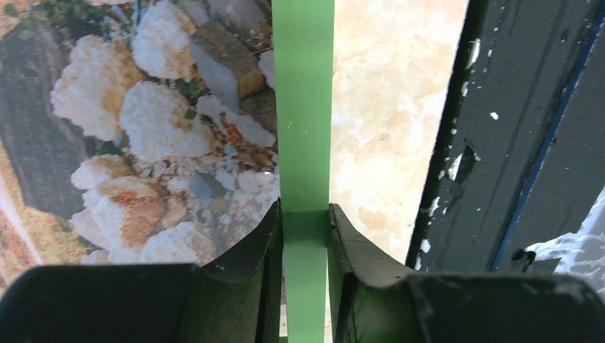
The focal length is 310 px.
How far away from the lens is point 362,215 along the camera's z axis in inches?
7.75

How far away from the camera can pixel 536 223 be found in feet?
0.690

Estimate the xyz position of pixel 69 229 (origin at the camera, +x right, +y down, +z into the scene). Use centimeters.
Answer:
(-13.2, 3.2, 16.9)

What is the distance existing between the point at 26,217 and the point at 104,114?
76 mm

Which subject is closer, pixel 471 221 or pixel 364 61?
pixel 364 61

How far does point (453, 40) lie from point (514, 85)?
4.6 cm

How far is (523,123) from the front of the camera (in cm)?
17.9

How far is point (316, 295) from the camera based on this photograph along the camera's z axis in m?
0.155

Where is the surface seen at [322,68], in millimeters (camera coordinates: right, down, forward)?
(5, -35, 106)

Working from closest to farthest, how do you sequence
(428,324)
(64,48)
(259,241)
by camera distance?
(428,324) → (259,241) → (64,48)

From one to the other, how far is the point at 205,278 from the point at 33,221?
0.184 metres

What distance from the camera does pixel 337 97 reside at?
160mm

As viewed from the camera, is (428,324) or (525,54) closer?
(428,324)

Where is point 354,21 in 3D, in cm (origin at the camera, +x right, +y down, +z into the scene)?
(2.2, -7.1, 14.5)

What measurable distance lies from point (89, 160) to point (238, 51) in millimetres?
93

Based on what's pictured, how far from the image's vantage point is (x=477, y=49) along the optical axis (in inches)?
6.22

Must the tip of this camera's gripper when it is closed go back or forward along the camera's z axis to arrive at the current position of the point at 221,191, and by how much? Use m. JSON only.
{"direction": "forward", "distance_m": 0.023}

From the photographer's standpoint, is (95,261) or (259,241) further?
(95,261)

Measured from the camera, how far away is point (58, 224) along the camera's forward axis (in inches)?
6.56

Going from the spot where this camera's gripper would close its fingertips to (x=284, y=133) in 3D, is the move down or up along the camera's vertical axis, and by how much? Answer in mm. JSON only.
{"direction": "up", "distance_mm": 33}

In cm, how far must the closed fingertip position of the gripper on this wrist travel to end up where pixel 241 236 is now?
5.9

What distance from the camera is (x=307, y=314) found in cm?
16.1

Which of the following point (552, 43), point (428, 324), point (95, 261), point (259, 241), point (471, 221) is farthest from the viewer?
point (471, 221)

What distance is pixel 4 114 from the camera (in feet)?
0.458

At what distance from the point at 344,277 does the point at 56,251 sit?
18.0 centimetres

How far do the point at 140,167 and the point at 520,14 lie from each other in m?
0.207

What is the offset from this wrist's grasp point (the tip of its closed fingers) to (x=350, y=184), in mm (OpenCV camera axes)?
(26, -12, 36)
